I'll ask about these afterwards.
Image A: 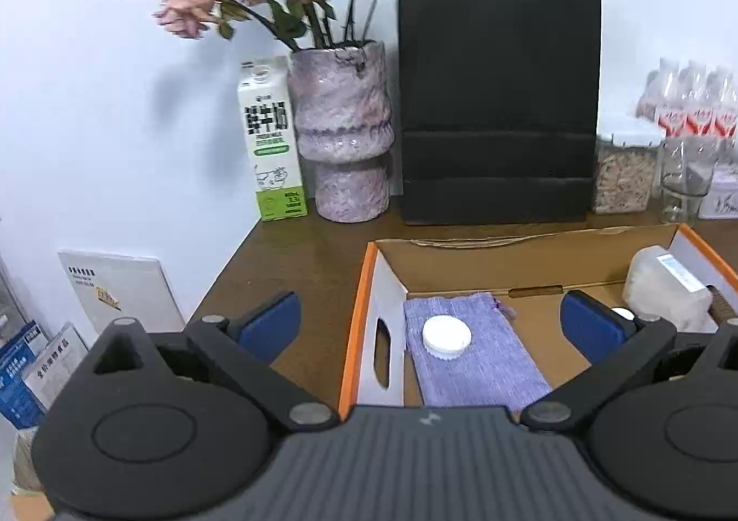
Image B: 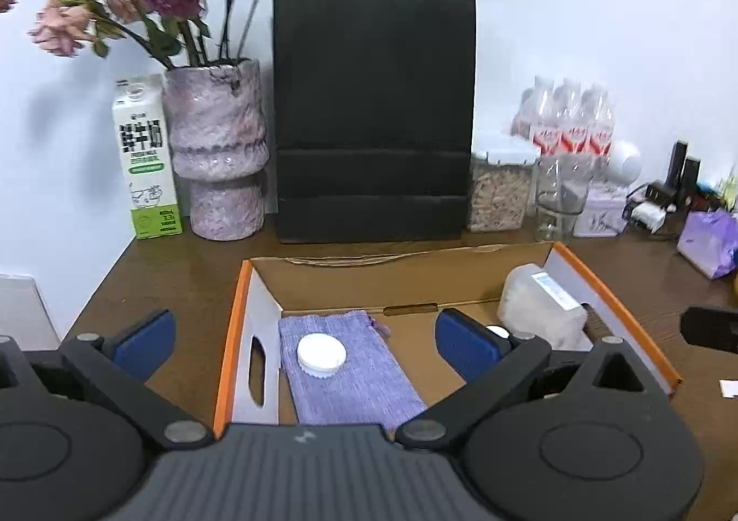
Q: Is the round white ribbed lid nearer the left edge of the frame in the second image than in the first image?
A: yes
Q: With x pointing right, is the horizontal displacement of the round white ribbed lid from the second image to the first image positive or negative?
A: positive
